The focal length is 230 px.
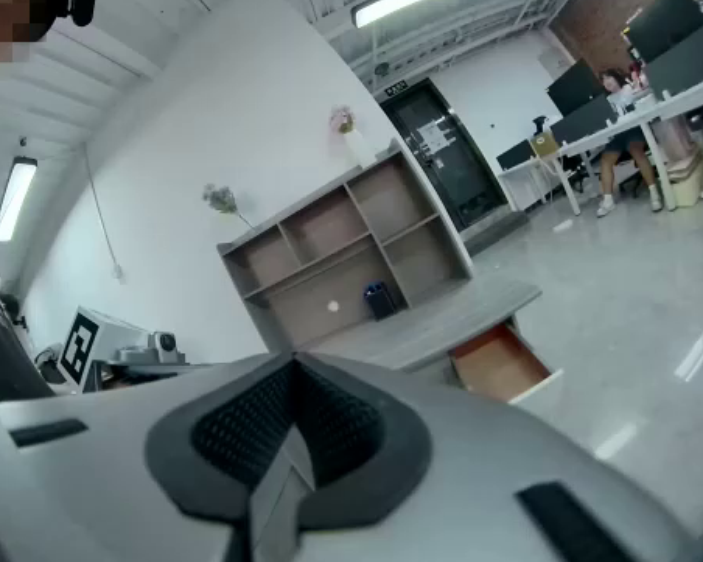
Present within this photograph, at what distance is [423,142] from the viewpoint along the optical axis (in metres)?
3.229

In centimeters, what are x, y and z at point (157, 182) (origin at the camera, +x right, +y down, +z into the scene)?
(-110.6, -54.3, 98.7)

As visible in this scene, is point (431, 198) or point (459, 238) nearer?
point (431, 198)

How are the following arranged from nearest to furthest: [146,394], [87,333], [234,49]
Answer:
[146,394]
[87,333]
[234,49]

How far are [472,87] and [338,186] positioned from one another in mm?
3836

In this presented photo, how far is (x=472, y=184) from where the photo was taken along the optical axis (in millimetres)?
3328

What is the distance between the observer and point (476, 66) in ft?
9.031

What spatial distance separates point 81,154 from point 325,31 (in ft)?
7.888

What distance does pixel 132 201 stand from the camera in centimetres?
102.6

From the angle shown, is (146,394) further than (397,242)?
No

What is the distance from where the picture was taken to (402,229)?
94.1 centimetres

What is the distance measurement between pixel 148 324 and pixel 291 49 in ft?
6.119

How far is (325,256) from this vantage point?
0.868m

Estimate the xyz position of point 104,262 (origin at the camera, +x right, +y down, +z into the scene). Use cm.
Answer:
(-177.6, -5.4, 114.6)

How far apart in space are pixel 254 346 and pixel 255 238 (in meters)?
0.575

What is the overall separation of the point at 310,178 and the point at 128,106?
59.88 inches

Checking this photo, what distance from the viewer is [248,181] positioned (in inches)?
37.77

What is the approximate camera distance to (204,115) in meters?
0.885

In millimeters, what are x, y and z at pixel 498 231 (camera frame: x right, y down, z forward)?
(2093, -620, 3178)

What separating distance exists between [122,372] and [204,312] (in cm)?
118.8

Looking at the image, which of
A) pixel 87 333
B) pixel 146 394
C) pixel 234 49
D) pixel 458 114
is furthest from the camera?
pixel 458 114

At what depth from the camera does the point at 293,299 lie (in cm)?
105.7
